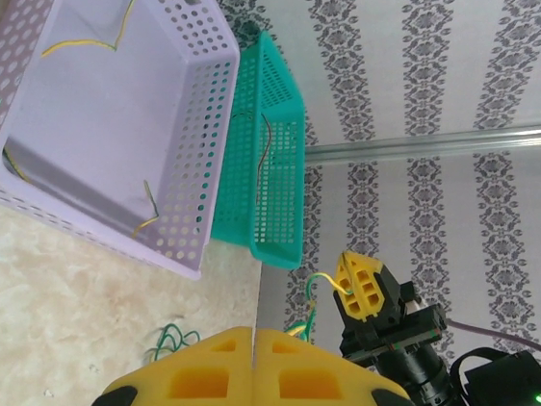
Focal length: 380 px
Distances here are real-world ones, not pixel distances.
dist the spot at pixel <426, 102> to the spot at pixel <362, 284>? 0.55 m
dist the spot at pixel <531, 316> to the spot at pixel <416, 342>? 0.52 m
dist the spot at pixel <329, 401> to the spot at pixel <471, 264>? 0.81 m
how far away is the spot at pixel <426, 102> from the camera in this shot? 0.77 m
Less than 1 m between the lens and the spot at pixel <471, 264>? Yep
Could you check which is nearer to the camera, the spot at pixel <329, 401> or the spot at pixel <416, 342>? The spot at pixel <329, 401>
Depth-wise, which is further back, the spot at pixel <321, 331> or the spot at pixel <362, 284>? The spot at pixel <321, 331>
